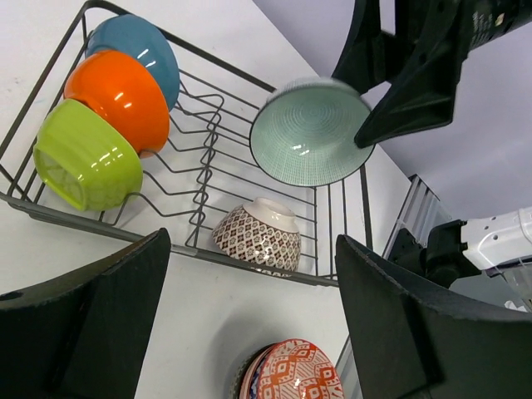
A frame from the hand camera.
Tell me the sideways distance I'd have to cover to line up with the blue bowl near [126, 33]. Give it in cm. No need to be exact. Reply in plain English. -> The off-center distance of the blue bowl near [126, 33] from the gripper centerline is 14 cm left.
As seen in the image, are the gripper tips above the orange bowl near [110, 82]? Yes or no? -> No.
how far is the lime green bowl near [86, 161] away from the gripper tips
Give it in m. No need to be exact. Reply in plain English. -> The gap between the jaw tips and the lime green bowl near [86, 161] is about 0.19 m.
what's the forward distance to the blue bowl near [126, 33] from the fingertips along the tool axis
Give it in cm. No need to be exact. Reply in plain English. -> Along where the gripper points, the separation between its tips and the blue bowl near [126, 33] is 26 cm.
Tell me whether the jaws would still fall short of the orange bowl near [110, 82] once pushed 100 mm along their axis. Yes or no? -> Yes
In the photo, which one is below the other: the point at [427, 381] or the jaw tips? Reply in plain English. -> In the photo, the point at [427, 381] is below the jaw tips.
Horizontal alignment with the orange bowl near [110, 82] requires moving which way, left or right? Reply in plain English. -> To reach the orange bowl near [110, 82], the hand has to go left.
